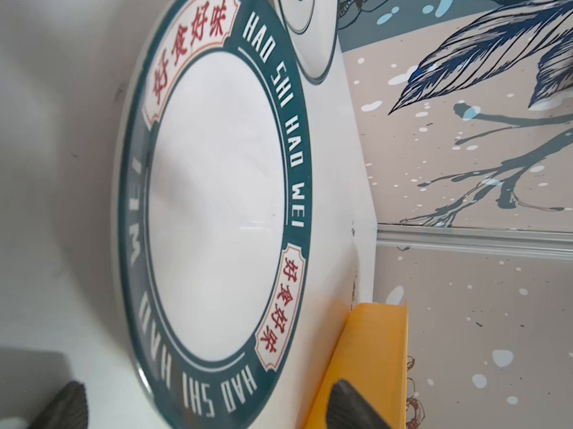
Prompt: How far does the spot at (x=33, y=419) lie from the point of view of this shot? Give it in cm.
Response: about 7.4 cm

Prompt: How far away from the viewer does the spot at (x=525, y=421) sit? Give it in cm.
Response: about 75.9 cm

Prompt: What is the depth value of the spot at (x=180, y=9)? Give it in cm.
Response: about 9.5 cm

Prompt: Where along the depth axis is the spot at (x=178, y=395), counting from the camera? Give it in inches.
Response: about 4.3 in

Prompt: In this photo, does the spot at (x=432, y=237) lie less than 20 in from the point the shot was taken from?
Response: no

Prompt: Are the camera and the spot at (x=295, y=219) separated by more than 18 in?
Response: no

